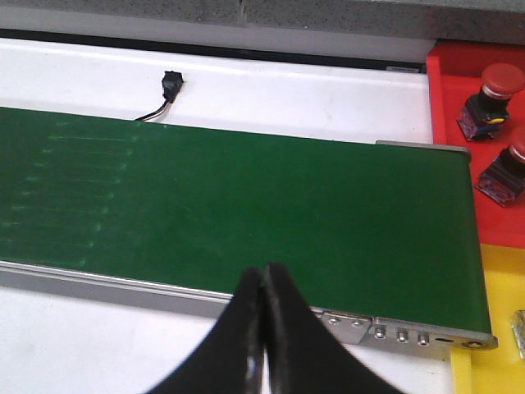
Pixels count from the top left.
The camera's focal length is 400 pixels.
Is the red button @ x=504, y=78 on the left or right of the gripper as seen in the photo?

Right

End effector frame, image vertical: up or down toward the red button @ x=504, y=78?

Up

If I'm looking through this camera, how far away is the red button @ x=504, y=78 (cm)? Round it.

38 cm

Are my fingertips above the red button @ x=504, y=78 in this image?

No

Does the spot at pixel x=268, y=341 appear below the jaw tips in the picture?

Yes

